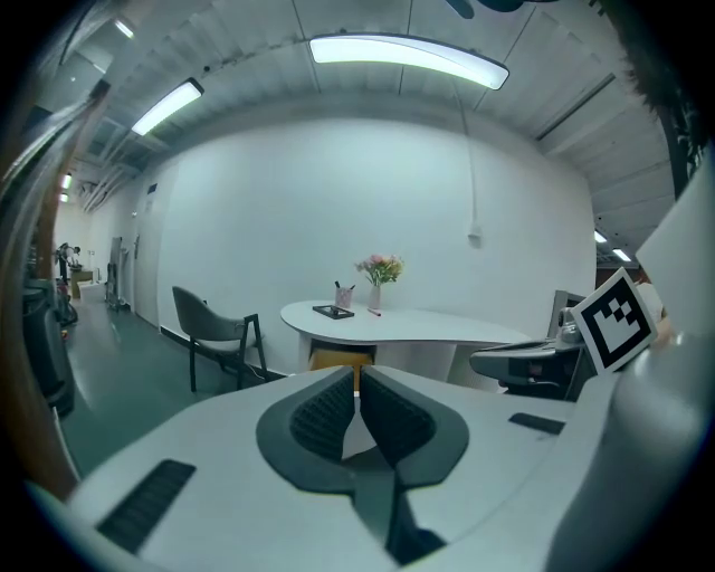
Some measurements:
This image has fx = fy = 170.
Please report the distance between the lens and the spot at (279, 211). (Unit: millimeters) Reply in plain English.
1182 millimeters or so.

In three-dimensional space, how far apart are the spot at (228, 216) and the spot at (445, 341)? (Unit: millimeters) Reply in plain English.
1778 millimeters or so.

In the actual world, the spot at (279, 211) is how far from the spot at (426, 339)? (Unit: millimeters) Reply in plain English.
Straight line: 1279 millimeters.

